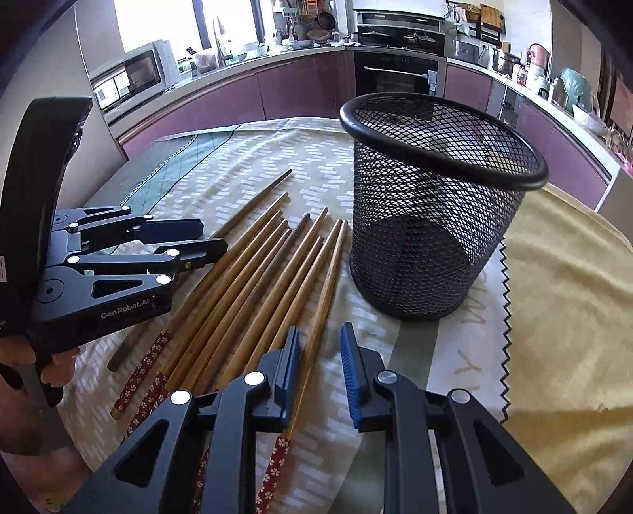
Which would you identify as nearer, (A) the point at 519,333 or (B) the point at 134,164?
(A) the point at 519,333

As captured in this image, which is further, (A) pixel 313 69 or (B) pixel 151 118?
(A) pixel 313 69

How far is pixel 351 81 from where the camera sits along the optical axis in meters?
1.675

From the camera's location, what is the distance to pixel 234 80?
711 millimetres

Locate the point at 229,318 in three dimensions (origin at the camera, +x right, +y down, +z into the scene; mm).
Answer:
(-50, 26, 132)

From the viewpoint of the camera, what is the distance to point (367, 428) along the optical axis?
64 millimetres

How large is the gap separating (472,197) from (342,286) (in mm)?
92

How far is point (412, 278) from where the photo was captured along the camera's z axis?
0.100 meters

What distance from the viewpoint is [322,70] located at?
134.0 centimetres

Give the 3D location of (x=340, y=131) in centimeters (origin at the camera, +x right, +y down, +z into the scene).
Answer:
(2.8, -17.1, 25.5)

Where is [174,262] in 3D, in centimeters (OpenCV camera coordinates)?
(-7.8, -0.6, 11.6)

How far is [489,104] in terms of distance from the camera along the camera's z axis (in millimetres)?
1134

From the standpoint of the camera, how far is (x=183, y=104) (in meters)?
0.567

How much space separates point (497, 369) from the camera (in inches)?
3.88

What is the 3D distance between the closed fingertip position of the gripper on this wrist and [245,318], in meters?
0.044

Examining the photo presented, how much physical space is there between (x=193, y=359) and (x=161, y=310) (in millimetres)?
36

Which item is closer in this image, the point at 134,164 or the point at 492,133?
the point at 492,133

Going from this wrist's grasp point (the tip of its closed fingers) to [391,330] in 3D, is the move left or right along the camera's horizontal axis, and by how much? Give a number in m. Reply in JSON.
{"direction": "right", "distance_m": 0.039}

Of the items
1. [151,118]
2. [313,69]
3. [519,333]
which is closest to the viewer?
[519,333]

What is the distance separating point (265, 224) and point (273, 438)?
0.144 m

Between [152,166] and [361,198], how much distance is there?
0.370 meters

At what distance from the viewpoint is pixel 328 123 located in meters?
0.265

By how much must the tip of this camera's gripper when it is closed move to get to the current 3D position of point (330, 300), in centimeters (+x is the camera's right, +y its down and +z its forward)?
(0.7, -2.1, 0.7)

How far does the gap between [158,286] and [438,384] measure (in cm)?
14.3

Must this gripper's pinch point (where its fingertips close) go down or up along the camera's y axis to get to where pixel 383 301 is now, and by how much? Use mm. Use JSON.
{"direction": "up", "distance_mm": 22}

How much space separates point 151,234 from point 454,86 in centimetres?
235.3

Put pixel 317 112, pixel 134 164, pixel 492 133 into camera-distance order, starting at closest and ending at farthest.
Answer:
pixel 492 133
pixel 134 164
pixel 317 112
